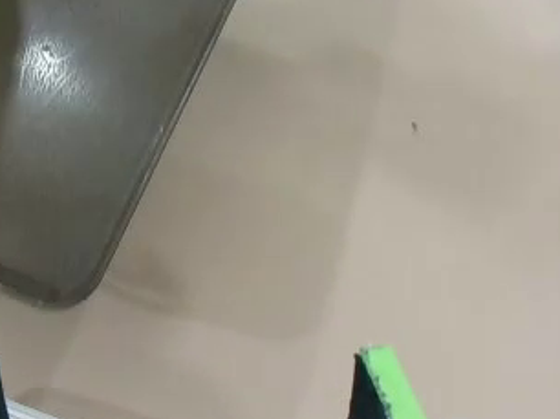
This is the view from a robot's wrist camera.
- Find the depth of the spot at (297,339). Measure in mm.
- About 545mm.
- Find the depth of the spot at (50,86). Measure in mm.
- About 507mm.
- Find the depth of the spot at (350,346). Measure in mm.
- About 540mm.
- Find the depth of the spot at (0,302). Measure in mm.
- About 568mm.
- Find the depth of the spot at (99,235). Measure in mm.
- About 460mm.
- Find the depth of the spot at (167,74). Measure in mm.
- About 504mm.
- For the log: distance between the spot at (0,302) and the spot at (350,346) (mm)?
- About 315mm.
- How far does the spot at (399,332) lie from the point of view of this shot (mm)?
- About 543mm.
